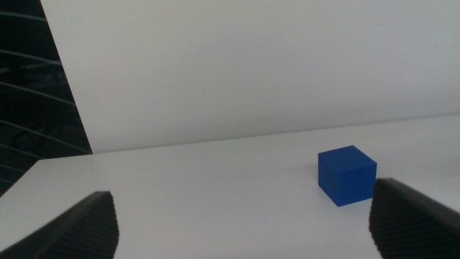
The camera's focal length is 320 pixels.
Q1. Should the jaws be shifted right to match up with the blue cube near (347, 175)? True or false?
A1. true

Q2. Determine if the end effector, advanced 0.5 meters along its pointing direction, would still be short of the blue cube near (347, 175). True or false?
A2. false

